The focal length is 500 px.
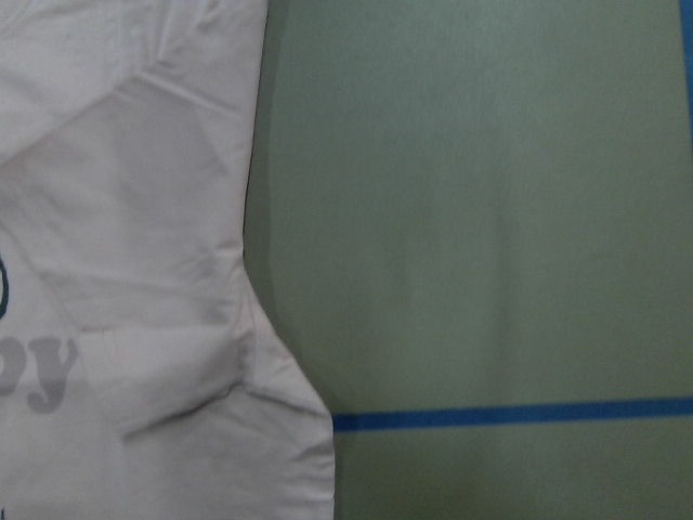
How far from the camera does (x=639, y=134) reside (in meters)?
0.259

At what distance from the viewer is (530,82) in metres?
0.266

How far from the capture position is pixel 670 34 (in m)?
0.259

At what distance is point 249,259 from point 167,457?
0.117 m

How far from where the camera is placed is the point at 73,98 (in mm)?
288

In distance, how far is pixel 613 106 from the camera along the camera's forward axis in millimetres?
261

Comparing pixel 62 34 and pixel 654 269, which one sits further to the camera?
pixel 62 34

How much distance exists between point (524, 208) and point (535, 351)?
75 mm

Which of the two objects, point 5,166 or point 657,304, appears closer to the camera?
point 657,304

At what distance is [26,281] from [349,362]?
19.1 cm

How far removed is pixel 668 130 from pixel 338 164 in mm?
172

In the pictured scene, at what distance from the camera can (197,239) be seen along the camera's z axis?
0.277m

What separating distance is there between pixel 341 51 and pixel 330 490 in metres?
0.237

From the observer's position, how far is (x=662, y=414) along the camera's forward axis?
255 mm

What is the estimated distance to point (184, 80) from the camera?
0.926 feet

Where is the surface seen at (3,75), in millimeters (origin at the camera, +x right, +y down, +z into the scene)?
(-202, -107, 292)

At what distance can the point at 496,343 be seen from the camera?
0.863ft

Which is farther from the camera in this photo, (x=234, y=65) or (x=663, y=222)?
(x=234, y=65)

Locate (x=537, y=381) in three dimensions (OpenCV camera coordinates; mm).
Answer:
(99, 64, 261)

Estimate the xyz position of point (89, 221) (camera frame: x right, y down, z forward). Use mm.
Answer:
(-146, -21, 284)

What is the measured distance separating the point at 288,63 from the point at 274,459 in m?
0.216
